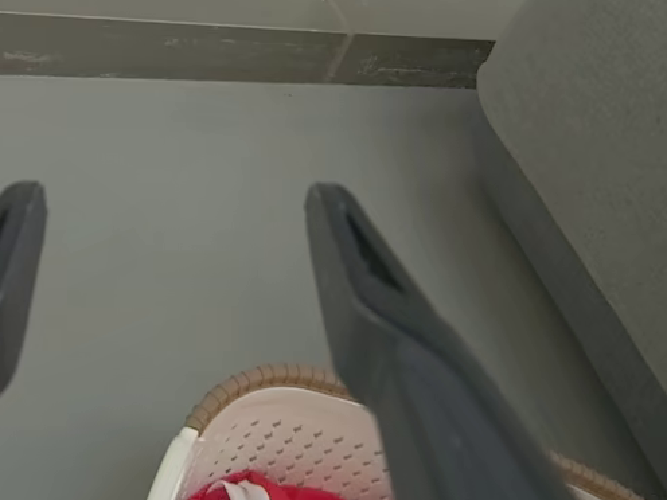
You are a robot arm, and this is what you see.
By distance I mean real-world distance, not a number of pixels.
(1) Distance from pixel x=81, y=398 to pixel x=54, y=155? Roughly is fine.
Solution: roughly 221 mm
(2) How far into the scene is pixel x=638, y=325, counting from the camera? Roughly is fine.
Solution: roughly 519 mm
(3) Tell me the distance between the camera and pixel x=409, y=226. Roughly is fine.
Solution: roughly 656 mm
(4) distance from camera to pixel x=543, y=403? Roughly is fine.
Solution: roughly 596 mm
